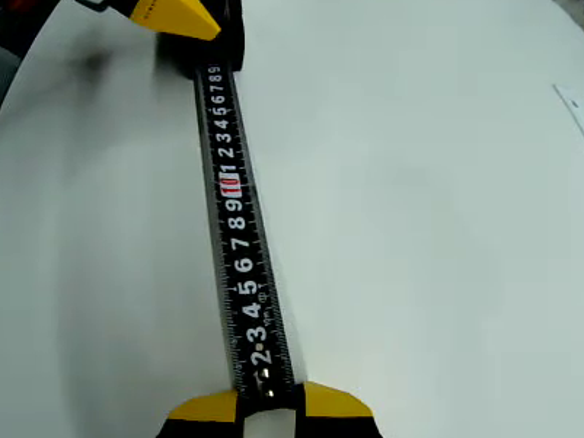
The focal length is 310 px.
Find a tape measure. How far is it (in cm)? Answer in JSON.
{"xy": [257, 344], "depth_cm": 11.1}
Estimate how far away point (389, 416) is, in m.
0.119
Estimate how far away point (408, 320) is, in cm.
13.4
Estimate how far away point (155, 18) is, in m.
0.124
